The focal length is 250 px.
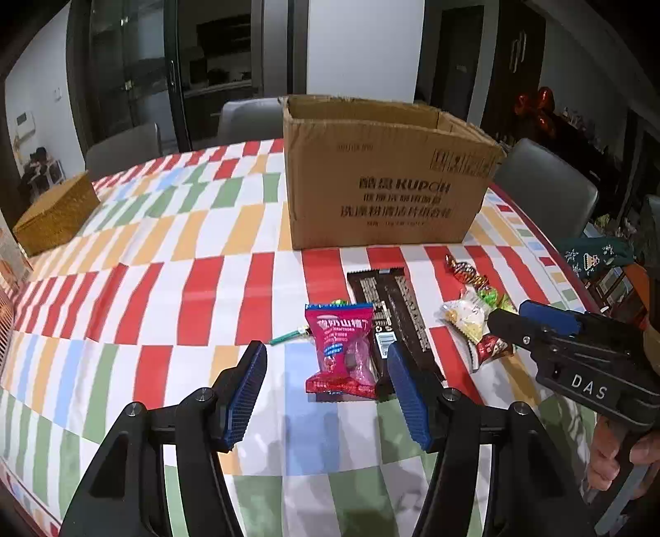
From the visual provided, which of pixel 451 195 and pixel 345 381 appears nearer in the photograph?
pixel 345 381

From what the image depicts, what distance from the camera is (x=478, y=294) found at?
24.3cm

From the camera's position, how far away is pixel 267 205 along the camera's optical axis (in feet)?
1.179

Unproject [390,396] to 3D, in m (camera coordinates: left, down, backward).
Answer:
(-0.051, 0.093, -0.186)

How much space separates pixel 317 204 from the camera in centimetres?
24.6

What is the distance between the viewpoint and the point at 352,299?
25.0 centimetres

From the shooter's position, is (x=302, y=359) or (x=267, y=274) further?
(x=267, y=274)

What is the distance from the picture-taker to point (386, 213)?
26.5 cm

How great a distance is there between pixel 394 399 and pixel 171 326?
8.61 inches

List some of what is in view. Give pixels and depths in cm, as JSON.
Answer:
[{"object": "pink packet", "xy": [342, 351], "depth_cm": 18.2}, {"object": "chocolate bar", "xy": [391, 314], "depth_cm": 22.2}, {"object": "cardboard box", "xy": [383, 181], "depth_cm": 23.3}]

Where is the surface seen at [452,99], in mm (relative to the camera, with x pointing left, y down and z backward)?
(-1564, -2262, -2276)

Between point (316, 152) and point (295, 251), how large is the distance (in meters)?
0.123

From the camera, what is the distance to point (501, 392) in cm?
18.1

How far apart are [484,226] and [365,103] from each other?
0.269 metres

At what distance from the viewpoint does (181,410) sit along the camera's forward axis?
6.5cm

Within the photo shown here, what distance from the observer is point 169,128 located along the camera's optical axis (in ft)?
6.667

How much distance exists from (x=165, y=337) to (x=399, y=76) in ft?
4.981

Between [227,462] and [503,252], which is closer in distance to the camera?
[227,462]
